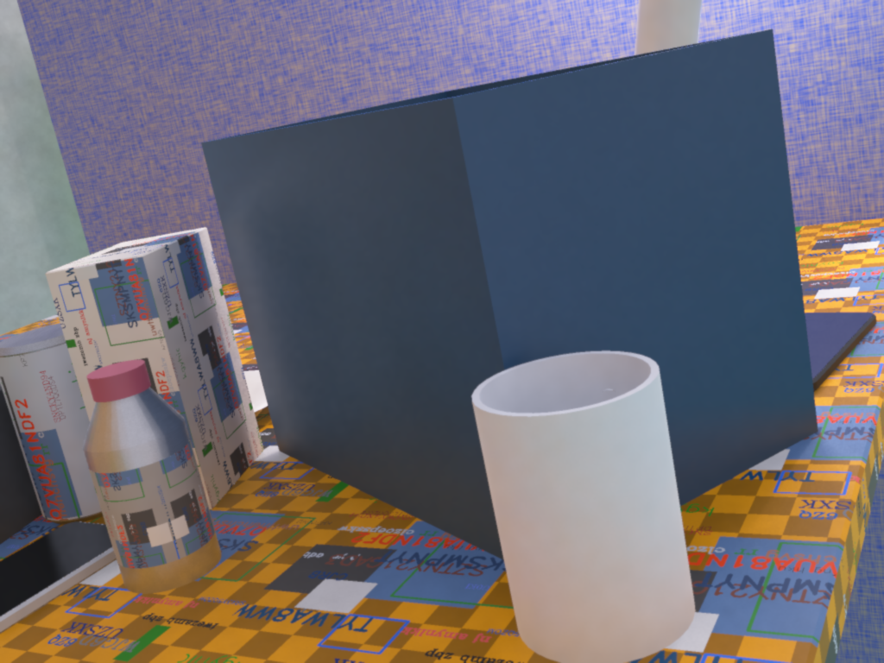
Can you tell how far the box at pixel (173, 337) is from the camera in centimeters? approx. 60.6 centimetres
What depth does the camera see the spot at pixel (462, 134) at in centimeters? approx. 40.8 centimetres
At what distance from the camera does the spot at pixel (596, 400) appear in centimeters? approx. 42.9 centimetres
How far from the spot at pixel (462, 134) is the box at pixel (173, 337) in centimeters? approx. 27.5 centimetres
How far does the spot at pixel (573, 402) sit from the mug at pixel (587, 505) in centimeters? approx. 7.3 centimetres
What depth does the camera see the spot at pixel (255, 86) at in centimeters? approx. 137.4 centimetres
